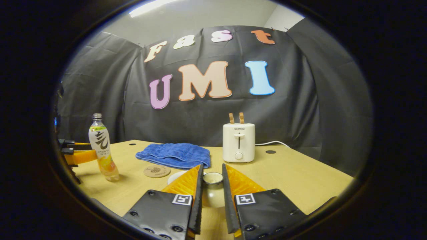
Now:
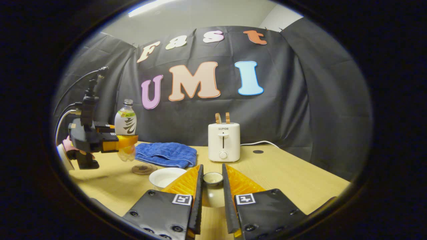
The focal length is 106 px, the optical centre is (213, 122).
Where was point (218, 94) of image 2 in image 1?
[229, 94]
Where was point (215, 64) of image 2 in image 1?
[225, 63]
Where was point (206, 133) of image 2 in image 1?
[219, 133]
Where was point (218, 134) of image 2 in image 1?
[233, 135]
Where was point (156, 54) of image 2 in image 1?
[164, 53]
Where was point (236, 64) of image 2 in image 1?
[246, 64]
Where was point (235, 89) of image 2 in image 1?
[246, 89]
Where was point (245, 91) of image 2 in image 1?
[256, 91]
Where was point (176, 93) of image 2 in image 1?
[187, 93]
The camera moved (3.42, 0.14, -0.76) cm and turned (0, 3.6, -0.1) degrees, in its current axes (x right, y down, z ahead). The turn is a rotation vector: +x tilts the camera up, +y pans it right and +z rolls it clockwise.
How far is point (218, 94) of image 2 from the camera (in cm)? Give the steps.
Match in image 1: (229, 94)
Lens distortion: too large to triangulate
Depth by eye ≈ 69.5 cm
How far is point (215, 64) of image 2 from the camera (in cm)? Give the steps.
Match in image 1: (225, 63)
Lens distortion: too large to triangulate
Depth by eye ≈ 66.8 cm
